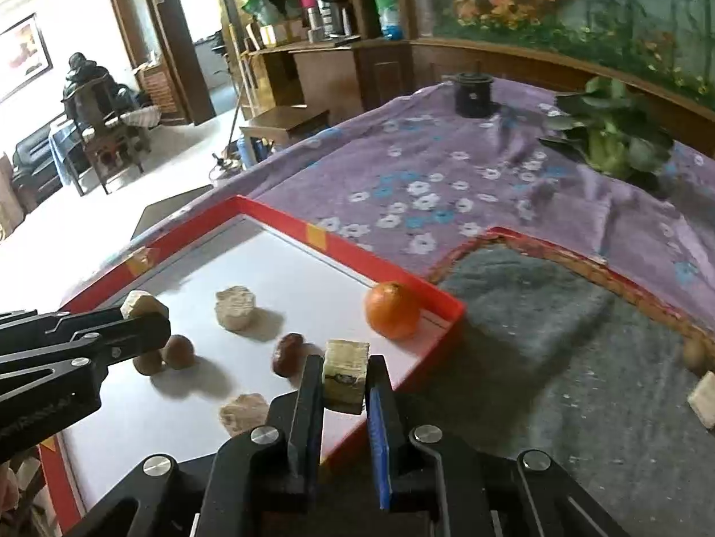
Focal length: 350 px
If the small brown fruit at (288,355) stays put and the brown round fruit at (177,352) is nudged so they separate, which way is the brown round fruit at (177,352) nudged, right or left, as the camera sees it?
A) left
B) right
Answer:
A
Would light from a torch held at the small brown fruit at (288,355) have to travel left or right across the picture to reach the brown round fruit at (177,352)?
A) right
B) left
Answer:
B
